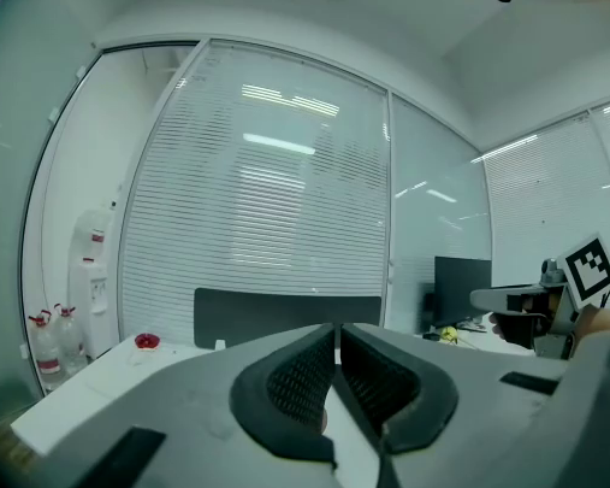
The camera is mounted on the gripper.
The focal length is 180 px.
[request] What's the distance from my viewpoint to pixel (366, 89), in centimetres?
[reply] About 89.3 centimetres
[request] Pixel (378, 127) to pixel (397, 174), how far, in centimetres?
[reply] About 31.0 centimetres
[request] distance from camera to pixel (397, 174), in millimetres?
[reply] About 897 millimetres
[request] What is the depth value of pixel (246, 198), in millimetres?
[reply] About 714 millimetres
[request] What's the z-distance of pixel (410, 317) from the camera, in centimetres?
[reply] About 86.6 centimetres
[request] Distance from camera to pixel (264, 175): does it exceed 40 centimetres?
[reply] Yes
